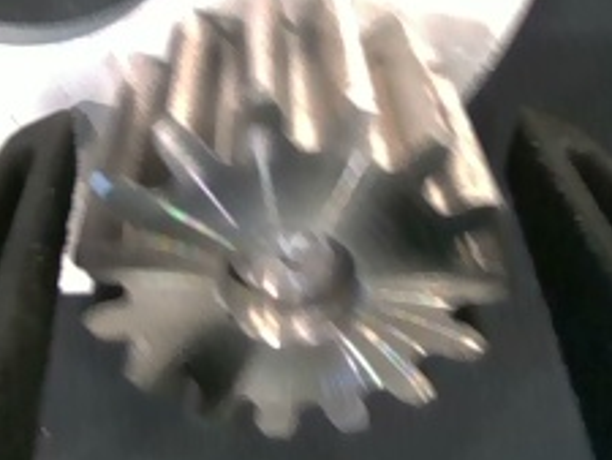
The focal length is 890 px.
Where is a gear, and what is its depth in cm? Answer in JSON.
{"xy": [292, 200], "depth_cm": 10.0}
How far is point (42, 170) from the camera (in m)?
0.107
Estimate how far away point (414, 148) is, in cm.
9.8
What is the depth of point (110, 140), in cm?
11.2
